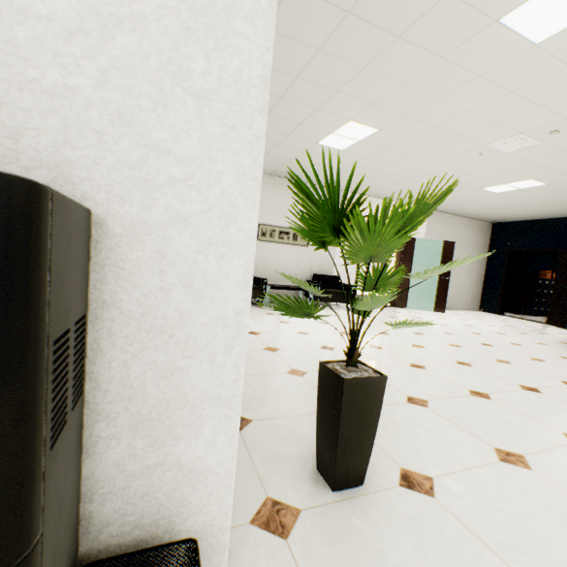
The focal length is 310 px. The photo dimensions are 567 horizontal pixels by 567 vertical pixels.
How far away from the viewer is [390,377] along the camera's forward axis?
3.00 meters

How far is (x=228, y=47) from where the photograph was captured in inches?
30.2

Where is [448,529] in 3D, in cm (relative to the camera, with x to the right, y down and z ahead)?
(68, 102, 123)

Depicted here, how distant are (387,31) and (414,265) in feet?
24.5

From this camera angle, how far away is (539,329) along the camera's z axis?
742 centimetres

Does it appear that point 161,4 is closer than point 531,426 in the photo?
Yes

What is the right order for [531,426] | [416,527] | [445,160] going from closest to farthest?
[416,527] < [531,426] < [445,160]

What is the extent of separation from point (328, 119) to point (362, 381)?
396cm

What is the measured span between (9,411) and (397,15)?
3.25 m

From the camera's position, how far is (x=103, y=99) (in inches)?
27.1

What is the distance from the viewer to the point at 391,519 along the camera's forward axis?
4.16 ft

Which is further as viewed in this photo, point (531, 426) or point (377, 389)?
point (531, 426)

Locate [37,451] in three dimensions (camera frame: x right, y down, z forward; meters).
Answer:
(-0.34, 0.23, 0.44)

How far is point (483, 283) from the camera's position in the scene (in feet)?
34.1

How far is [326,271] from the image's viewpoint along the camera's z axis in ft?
26.8

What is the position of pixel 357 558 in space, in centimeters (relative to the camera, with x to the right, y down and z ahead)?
(27, 99, 108)

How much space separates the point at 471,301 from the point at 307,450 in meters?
10.6

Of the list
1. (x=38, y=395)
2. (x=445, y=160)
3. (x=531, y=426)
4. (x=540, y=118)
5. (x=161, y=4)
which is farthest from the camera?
(x=445, y=160)

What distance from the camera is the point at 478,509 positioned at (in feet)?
4.45

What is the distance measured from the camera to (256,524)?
1192mm

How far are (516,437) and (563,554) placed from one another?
1.00 m

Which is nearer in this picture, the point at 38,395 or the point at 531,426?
the point at 38,395

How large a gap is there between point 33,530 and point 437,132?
5.16m
